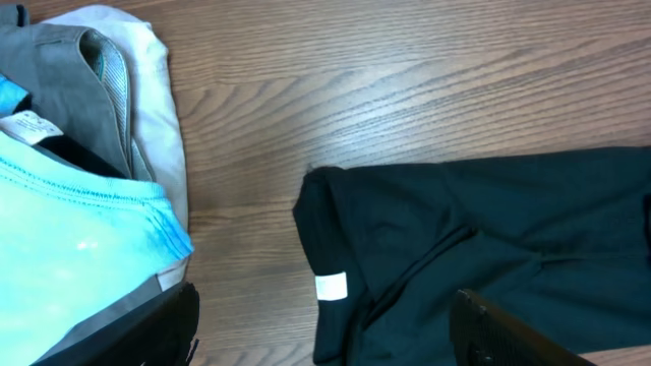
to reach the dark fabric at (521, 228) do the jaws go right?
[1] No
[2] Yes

2

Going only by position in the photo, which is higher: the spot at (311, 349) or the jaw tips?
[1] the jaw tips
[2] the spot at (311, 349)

1

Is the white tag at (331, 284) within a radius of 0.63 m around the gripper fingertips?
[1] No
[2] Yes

2

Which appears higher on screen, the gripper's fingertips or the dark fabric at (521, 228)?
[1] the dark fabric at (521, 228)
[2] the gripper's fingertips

1

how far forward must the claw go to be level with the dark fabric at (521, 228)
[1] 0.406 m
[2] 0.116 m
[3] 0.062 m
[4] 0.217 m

4

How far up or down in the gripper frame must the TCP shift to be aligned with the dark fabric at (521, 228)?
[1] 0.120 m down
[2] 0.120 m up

1

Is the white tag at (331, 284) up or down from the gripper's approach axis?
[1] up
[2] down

2

